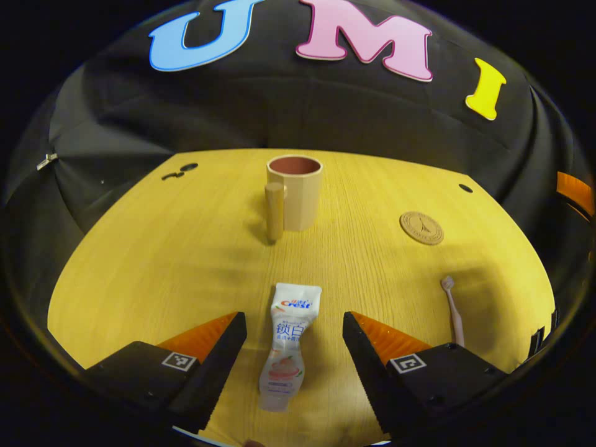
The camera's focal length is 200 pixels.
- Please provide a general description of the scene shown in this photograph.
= A light wooden tabletop holds several items, including a mug, a tube, a round coaster-like disc and a toothbrush. Dark fabric hangs behind the table, with large colourful letters attached to it. Two black and orange gripper fingers extend into view from the bottom of the image.
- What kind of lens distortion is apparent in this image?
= Wide-angle, fisheye-style distortion.
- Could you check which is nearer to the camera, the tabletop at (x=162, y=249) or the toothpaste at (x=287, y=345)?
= toothpaste
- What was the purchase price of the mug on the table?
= It cannot be determined from the photo.
